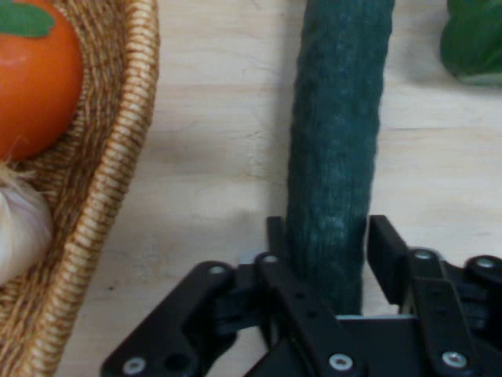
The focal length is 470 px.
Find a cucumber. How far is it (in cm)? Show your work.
Pixel: (340, 118)
Endpoints: (289, 148), (374, 158)
Apparent span = √((374 - 289)² + (158 - 148)²) = 86 px
True span ≈ 3.5 cm
Depth = focal length · true span / apparent span = 470 · 3.5 / 86 = 19.1 cm
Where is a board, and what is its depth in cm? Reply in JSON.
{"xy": [212, 156], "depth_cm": 23.4}
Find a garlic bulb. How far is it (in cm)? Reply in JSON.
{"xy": [20, 228], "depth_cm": 18.2}
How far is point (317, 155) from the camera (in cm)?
18.7
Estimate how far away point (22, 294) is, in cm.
21.4
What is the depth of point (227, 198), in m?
0.231
